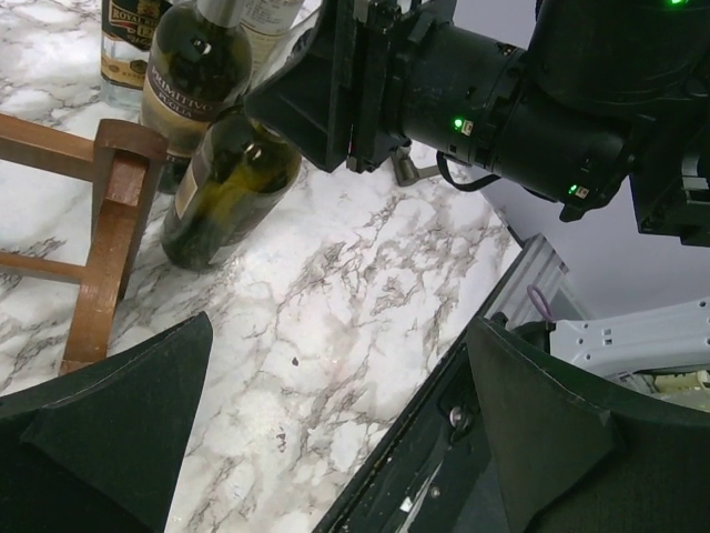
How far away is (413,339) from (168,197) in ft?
1.140

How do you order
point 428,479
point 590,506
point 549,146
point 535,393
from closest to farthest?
point 590,506, point 535,393, point 549,146, point 428,479

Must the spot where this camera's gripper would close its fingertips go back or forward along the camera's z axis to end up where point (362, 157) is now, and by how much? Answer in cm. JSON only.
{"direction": "forward", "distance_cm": 8.2}

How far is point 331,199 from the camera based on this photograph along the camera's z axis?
1.904 feet

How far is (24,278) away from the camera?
0.381 metres

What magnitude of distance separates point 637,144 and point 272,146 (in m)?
0.216

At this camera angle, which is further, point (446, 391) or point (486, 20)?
point (486, 20)

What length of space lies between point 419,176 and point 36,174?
466 mm

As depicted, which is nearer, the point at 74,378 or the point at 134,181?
the point at 74,378

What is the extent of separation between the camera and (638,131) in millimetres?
174

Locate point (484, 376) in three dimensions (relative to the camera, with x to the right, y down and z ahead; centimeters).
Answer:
(3.8, 3.2, 13.1)

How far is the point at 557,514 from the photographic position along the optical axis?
0.084 meters

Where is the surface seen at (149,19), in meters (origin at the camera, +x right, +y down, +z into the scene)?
(-0.178, -0.214, 0.365)

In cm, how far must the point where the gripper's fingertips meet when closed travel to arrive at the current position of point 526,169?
11.6

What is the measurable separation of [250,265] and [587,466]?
1.486 ft

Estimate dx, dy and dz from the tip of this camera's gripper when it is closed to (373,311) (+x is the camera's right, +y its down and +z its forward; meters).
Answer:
(0.026, 0.032, 0.415)

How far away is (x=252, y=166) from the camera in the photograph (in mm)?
303

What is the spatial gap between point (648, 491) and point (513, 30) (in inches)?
27.28

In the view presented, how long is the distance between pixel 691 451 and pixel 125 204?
0.684ft

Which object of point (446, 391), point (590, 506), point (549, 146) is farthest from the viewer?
point (446, 391)

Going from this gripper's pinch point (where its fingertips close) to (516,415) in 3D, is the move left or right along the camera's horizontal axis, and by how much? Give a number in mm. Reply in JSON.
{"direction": "right", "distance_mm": 45}

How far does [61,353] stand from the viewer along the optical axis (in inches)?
14.91

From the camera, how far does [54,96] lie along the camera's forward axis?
17.27 inches

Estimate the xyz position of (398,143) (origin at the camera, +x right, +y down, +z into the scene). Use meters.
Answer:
(0.023, -0.074, 0.251)

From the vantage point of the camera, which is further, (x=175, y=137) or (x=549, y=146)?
(x=175, y=137)

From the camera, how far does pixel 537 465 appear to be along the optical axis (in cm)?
9.3

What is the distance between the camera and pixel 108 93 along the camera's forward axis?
0.450m
